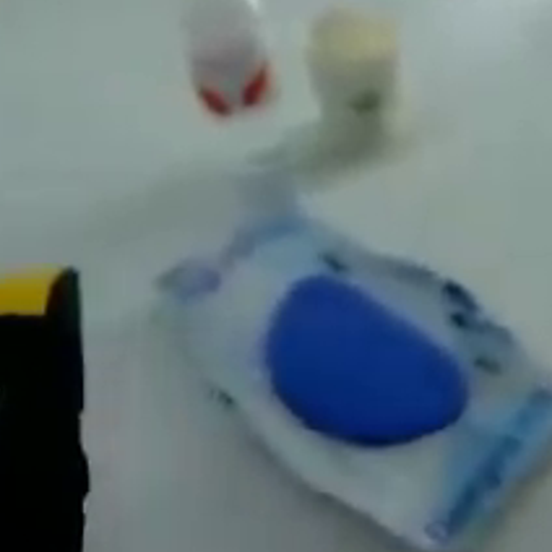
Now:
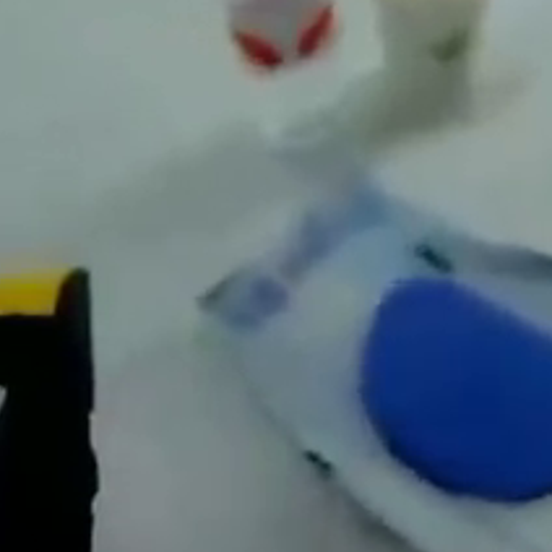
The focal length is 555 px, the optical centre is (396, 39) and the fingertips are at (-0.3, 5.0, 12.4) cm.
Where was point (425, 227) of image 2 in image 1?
[332, 240]
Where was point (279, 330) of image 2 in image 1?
[212, 304]
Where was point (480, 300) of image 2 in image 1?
[364, 295]
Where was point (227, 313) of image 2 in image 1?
[177, 290]
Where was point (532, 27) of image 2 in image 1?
[458, 84]
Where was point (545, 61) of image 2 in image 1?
[462, 112]
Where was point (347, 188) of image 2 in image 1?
[277, 208]
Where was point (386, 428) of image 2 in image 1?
[282, 383]
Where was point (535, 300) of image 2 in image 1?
[410, 300]
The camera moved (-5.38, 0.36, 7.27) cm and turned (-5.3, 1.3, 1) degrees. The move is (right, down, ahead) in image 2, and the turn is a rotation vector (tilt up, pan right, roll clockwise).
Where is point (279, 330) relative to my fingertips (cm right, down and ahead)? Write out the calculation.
In image 1: (212, 304)
Lens distortion: too large to triangulate
Depth ~ 18.7 cm
Right of the camera ~ -4.5 cm
Down from the camera ~ 11.1 cm
Offset = (right, down, depth) - fingertips = (-4.5, 11.1, 18.7) - (-0.3, 5.0, 12.4) = (-4.2, 6.1, 6.3) cm
Between the fingers? no
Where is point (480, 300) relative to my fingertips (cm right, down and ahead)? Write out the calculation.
In image 1: (364, 295)
Lens distortion: too large to triangulate
Depth ~ 20.0 cm
Right of the camera ~ 3.3 cm
Down from the camera ~ 10.3 cm
Offset = (right, down, depth) - fingertips = (3.3, 10.3, 20.0) - (-0.3, 5.0, 12.4) = (3.6, 5.3, 7.6) cm
Between the fingers? no
